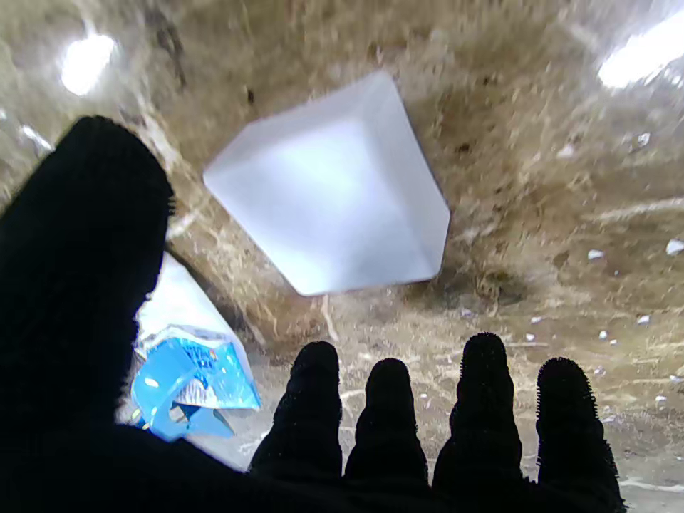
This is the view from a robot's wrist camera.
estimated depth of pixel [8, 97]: 15.5 cm
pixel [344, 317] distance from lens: 20.7 cm
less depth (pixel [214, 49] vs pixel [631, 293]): pixel [214, 49]
